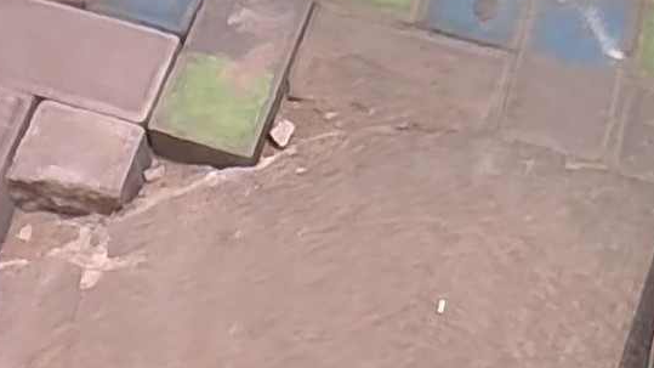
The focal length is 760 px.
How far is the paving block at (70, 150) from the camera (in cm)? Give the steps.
Opposite edges: (11, 162), (150, 162)
True span: about 12.8 cm
Span in the image = 150 - 11 = 139 px
Depth = focal length * true span / span in the image = 760 * 12.8 / 139 = 70.0 cm
